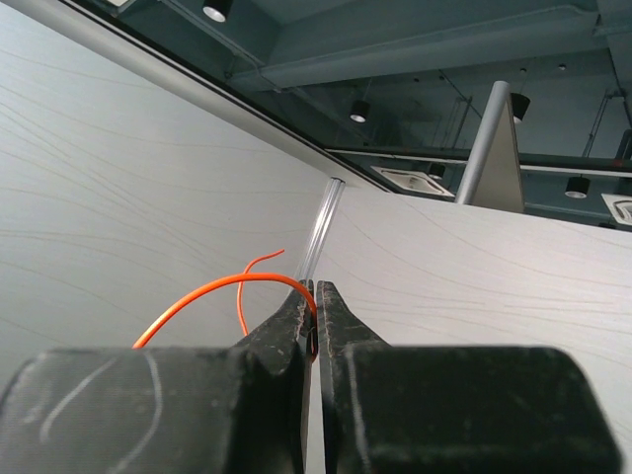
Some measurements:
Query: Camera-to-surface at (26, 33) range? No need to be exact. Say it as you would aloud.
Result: Five hundred ninety-six millimetres
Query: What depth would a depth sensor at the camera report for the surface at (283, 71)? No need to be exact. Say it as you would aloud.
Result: Four thousand one hundred ninety-three millimetres
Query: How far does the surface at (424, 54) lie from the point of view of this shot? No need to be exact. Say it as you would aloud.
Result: Two thousand seven hundred ninety-seven millimetres
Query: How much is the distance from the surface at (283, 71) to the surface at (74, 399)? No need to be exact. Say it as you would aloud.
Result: Four thousand five hundred sixty-five millimetres
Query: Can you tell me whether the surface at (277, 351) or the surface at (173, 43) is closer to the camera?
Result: The surface at (277, 351)
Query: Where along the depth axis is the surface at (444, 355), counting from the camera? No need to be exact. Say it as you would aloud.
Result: Thirty-three millimetres
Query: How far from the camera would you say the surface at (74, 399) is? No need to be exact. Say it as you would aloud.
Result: Thirty-one millimetres
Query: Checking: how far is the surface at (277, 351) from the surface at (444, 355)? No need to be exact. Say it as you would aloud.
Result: Fifty-one millimetres
